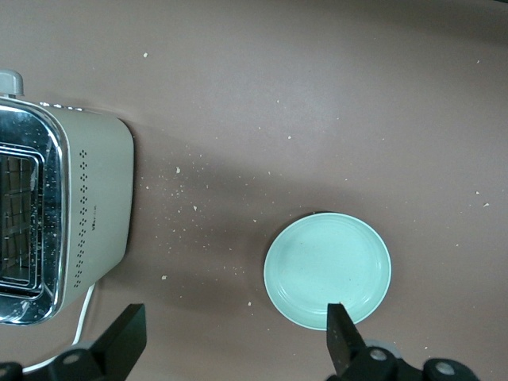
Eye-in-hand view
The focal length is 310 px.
What is the current distance between the fingertips and the blue plate located at 329,258? (in meters) Round it.

Approximately 0.36 metres.

If the gripper were to line up with the toaster located at 67,156, would it shift left or right?

For the toaster located at 67,156, it's left.

What's the approach distance from the fingertips to the toaster located at 67,156? (in meters) Round it.

Approximately 0.16 metres.

